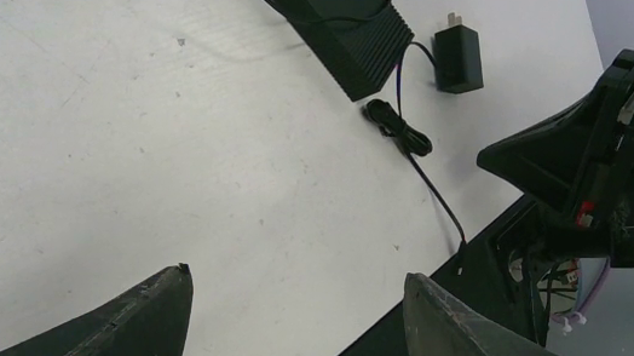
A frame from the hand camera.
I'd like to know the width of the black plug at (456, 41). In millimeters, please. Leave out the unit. 38
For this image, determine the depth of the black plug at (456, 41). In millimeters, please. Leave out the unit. 430
